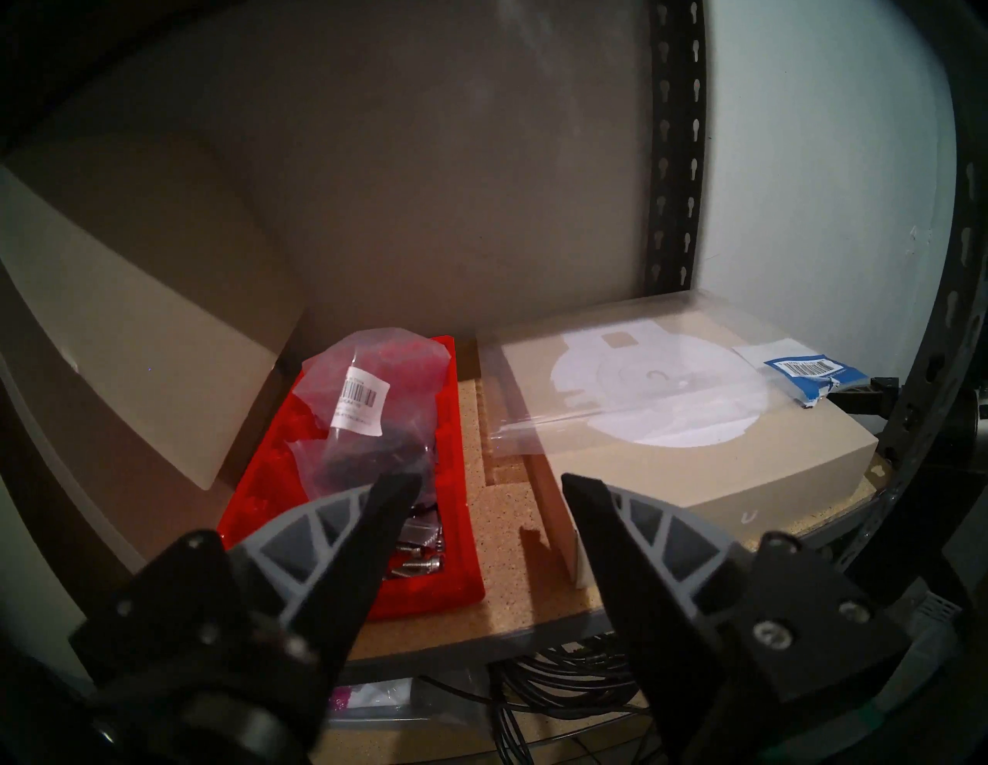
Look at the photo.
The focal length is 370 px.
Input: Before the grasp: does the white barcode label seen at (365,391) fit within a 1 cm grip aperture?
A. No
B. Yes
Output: A.
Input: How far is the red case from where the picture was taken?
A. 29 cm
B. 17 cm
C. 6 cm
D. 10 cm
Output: B.
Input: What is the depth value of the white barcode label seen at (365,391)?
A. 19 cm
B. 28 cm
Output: A.
